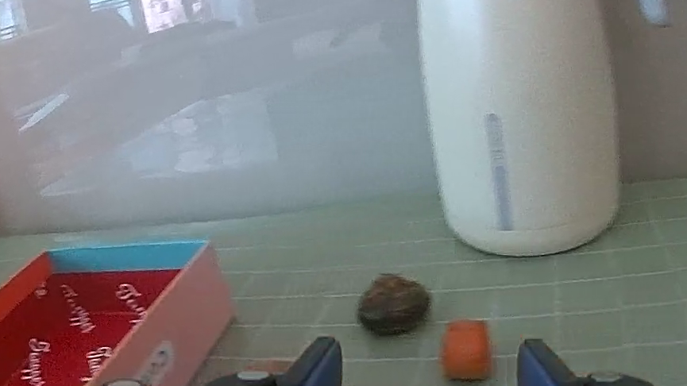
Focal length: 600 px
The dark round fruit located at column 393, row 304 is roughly 3.8cm across.
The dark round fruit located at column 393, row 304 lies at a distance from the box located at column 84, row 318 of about 26.3cm.
